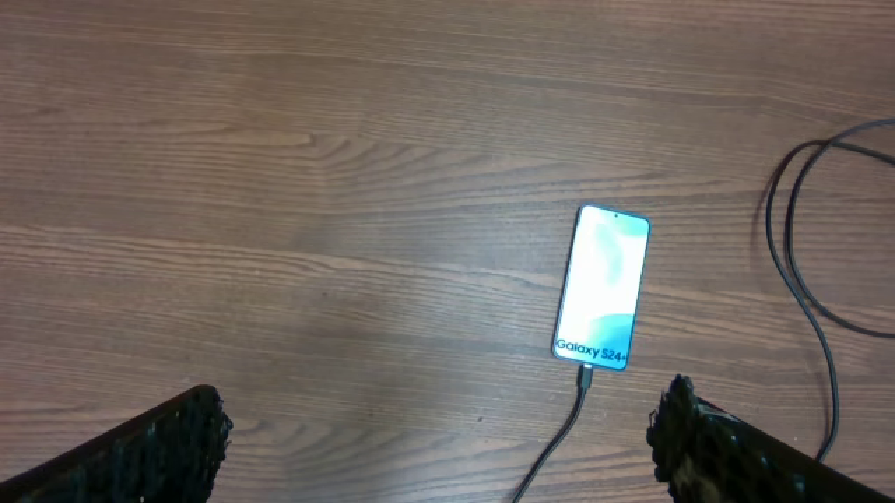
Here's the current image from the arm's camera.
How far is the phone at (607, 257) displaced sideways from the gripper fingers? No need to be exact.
Close to 16 centimetres right.
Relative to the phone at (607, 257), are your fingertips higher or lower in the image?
In the image, the fingertips appear lower than the phone at (607, 257).
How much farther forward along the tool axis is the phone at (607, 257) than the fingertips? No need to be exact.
Approximately 34 centimetres.
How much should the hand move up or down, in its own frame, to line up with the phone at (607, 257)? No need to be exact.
Move the gripper 13 centimetres down.
